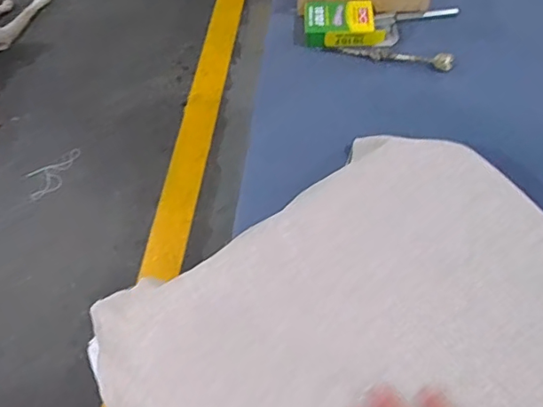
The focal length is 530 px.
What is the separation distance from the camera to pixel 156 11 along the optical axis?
81.24 inches

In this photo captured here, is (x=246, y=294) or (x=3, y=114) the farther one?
(x=3, y=114)

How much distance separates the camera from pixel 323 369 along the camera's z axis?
55.2cm

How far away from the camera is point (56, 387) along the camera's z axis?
141.2 centimetres

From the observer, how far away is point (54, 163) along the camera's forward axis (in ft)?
5.550

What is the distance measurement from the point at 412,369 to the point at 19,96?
1.730 meters

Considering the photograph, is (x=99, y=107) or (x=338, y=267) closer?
(x=338, y=267)

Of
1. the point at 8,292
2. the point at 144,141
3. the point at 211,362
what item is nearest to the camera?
the point at 211,362

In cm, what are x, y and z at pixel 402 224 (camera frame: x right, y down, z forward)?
(14.7, 2.2, 61.0)

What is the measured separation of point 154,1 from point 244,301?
182.9 cm

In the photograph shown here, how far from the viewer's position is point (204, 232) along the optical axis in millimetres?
1577

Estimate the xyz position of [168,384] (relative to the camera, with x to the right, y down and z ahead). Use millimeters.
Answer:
(-106, 183, 564)

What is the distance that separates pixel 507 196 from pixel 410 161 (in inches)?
4.62

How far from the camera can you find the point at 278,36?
2.913 ft

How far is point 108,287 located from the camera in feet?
4.875

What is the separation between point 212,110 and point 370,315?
1.320 m

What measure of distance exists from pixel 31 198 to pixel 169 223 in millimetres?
449

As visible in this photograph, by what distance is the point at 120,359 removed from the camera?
0.613 m

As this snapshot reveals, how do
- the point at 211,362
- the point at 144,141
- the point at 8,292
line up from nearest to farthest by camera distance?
the point at 211,362 → the point at 8,292 → the point at 144,141

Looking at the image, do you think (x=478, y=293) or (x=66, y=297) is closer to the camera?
(x=478, y=293)

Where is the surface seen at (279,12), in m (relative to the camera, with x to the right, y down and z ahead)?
(0.013, -0.333, 0.908)

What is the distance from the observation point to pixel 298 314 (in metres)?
0.577

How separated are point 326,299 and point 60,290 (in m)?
1.117
